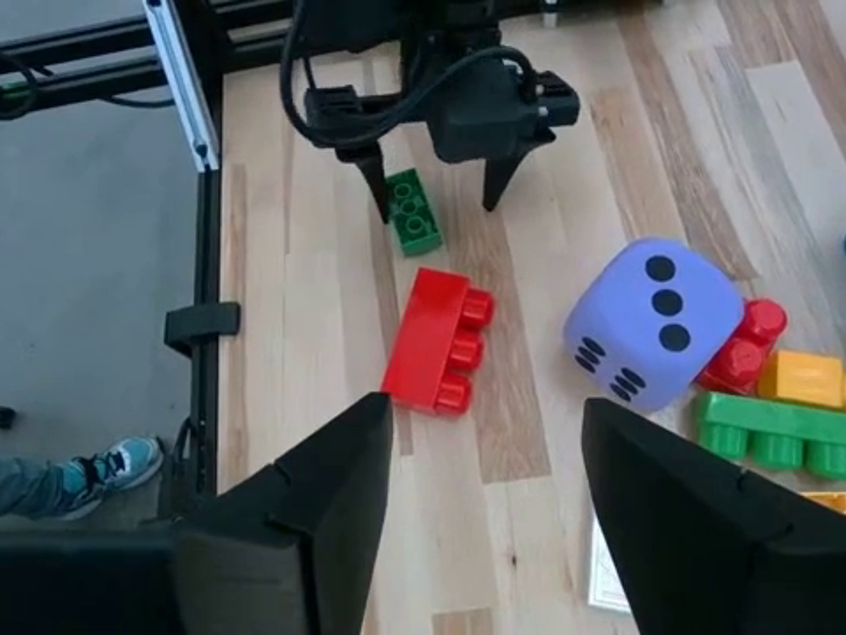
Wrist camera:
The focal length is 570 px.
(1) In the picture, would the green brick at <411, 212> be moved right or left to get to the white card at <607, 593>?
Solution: right
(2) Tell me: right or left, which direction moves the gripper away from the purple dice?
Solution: left
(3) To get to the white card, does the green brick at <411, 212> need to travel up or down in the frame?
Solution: down
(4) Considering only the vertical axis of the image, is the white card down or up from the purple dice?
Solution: down
